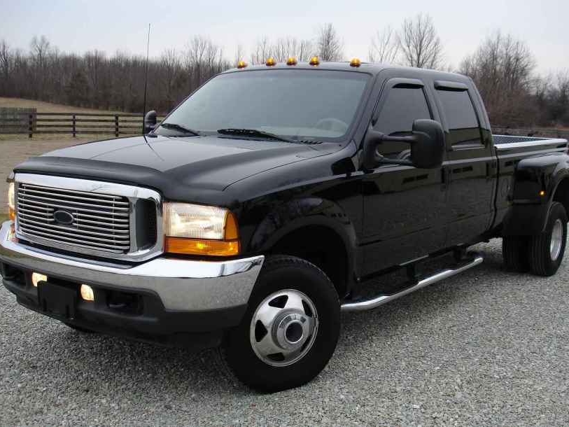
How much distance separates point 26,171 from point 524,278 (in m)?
4.82

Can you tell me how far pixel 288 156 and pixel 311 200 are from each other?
0.31 metres

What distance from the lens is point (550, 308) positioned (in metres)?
5.31

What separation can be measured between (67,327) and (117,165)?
1.79 metres

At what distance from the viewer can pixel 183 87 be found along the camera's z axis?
113 feet

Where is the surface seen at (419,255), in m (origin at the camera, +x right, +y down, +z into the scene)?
(0.98, 0.31, 4.65)

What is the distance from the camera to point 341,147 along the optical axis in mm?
3889

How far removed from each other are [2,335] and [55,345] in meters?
0.44

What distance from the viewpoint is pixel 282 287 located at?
3.34m

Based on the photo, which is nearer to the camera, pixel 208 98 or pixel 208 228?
pixel 208 228

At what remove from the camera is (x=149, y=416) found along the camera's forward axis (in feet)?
10.6

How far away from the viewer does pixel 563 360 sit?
4141 mm

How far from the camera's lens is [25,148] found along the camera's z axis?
87.7ft

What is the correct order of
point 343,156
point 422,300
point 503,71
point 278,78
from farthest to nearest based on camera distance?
point 503,71
point 422,300
point 278,78
point 343,156

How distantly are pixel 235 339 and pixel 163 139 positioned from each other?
1.53 m

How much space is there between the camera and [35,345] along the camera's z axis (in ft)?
13.7

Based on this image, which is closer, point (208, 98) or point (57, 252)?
point (57, 252)

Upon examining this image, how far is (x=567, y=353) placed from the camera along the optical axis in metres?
4.26

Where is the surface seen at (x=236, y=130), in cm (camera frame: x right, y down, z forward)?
(-31, -55, 422)

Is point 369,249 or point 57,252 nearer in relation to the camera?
point 57,252

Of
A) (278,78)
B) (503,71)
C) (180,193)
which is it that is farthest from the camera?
(503,71)

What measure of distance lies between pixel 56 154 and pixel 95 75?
7647cm

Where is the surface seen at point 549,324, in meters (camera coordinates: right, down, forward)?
(2.02, 0.85, 4.87)
